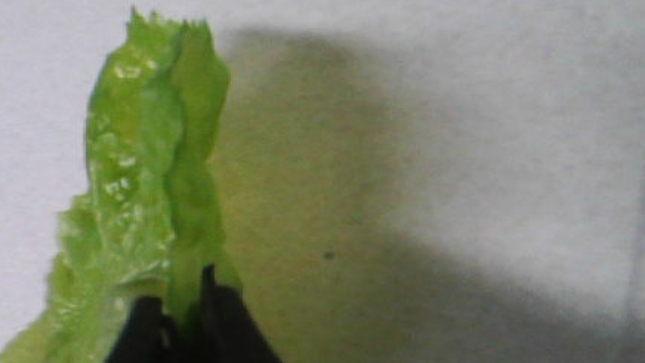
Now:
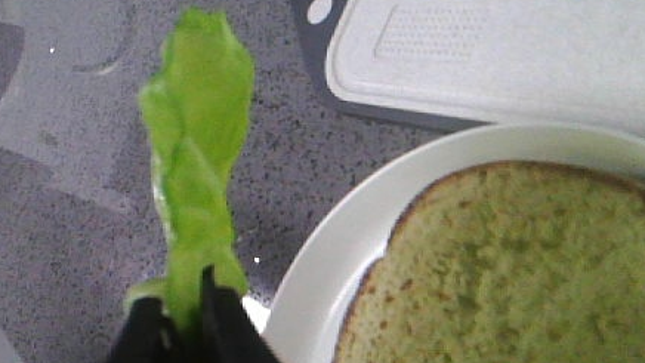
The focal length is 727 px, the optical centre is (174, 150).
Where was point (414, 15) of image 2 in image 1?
out of view
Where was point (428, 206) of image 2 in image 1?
out of view
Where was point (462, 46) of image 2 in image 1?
out of view
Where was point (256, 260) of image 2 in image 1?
out of view
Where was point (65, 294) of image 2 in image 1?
out of view
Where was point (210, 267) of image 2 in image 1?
moved
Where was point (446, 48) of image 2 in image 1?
out of view
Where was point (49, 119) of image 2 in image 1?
out of view
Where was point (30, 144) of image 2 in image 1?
out of view
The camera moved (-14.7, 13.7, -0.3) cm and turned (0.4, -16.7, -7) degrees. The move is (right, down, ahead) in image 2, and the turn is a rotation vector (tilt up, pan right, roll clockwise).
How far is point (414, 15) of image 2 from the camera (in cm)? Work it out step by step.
Same point in image 1: out of view, so can't triangulate
Estimated depth ≈ 30.9 cm
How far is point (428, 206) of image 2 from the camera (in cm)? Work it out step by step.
Same point in image 1: out of view, so can't triangulate
Estimated depth ≈ 23.2 cm
